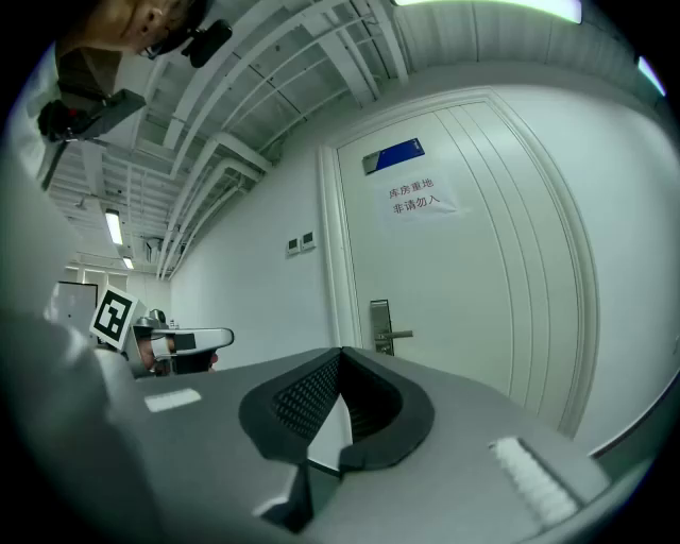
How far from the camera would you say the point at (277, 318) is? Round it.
approx. 89 cm
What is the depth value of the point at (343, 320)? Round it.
approx. 66 cm
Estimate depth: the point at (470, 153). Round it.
approx. 44 cm
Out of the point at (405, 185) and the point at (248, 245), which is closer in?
the point at (405, 185)
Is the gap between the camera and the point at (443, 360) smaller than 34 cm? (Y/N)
N
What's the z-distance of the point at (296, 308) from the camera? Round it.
approx. 81 cm
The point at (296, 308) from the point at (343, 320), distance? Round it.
approx. 29 cm
